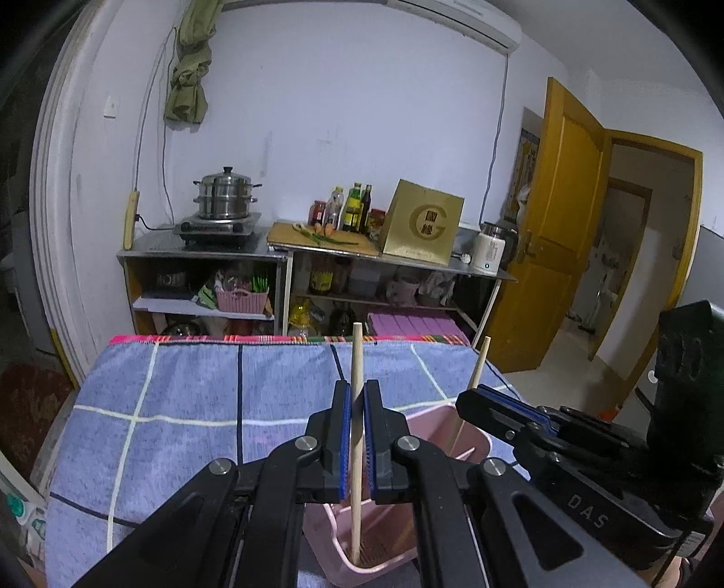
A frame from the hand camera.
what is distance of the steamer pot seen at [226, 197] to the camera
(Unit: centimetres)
Approx. 96.3 cm
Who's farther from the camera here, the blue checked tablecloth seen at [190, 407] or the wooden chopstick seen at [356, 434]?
The blue checked tablecloth
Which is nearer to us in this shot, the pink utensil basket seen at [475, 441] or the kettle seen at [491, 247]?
The pink utensil basket
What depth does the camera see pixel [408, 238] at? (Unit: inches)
Approx. 43.1 in
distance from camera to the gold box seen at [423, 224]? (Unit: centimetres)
Approx. 105.5 cm
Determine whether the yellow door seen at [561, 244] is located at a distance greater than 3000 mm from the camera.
No
